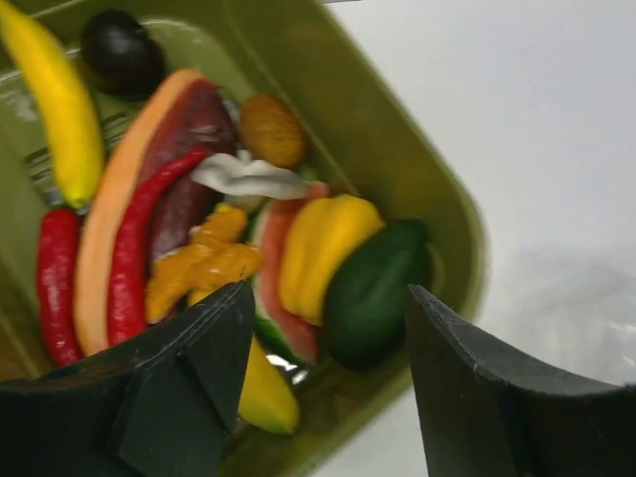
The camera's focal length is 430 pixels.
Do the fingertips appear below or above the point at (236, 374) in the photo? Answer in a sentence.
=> The fingertips appear above the point at (236, 374) in the photo.
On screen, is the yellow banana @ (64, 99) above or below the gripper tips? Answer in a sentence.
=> In the camera image, the yellow banana @ (64, 99) is above the gripper tips.
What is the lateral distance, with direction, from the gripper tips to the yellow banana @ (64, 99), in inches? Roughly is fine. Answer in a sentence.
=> With respect to the gripper tips, the lateral displacement of the yellow banana @ (64, 99) is 8 inches left.
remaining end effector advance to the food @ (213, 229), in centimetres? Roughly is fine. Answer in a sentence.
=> The gripper's remaining advance to be level with the food @ (213, 229) is 11 centimetres.
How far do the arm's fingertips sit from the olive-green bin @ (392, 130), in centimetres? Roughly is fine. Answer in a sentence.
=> The gap between the jaw tips and the olive-green bin @ (392, 130) is about 15 centimetres.
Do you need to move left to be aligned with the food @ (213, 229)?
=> Yes
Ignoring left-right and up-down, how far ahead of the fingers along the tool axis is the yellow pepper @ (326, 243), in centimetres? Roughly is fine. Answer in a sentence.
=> The fingertips would draw even with the yellow pepper @ (326, 243) after a forward move of 10 centimetres.
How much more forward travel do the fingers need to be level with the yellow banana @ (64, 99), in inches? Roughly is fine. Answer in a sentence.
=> The forward offset of the yellow banana @ (64, 99) from the gripper's fingertips along the gripper's axis is 8 inches.
